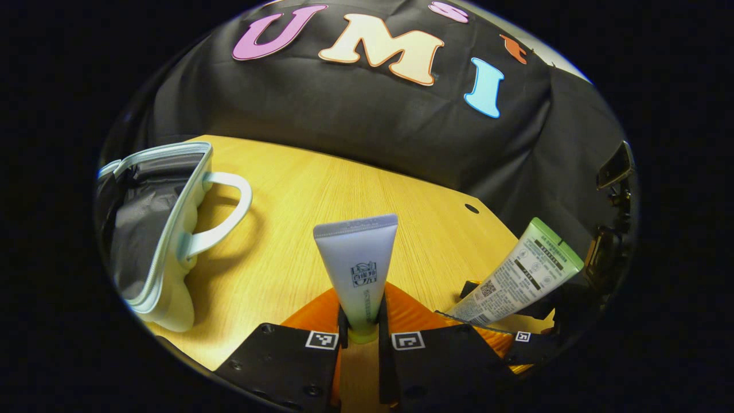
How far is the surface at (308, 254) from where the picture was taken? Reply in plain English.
The estimated depth of the surface at (308, 254) from the camera is 8 inches.

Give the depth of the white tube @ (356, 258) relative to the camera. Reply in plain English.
The white tube @ (356, 258) sits 3 inches from the camera.

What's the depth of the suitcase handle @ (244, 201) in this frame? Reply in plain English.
The camera sees the suitcase handle @ (244, 201) at a depth of 6 inches.

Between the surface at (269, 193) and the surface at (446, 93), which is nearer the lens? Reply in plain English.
Of the surface at (446, 93) and the surface at (269, 193), the shallower in depth is the surface at (269, 193).

